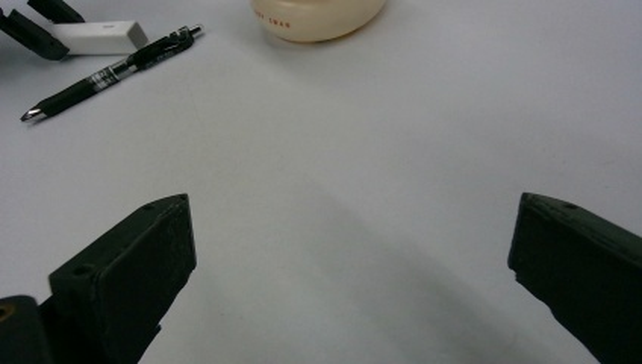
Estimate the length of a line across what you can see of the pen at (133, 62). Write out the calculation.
Physical size ≈ 14.5 cm
Edges: (21, 120), (201, 29)
Apparent size = √((201 − 21)² + (120 − 29)²) = 202 px
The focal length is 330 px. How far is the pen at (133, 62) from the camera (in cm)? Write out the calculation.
Distance = focal length × physical size / apparent size = 330 × 14.5 / 202 = 23.7 cm
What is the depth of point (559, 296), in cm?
7.6
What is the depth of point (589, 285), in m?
0.07
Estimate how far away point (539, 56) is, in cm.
19.0
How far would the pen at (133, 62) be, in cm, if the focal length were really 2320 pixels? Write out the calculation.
Distance = focal length × physical size / apparent size = 2320 × 14.5 / 202 = 166.5 cm
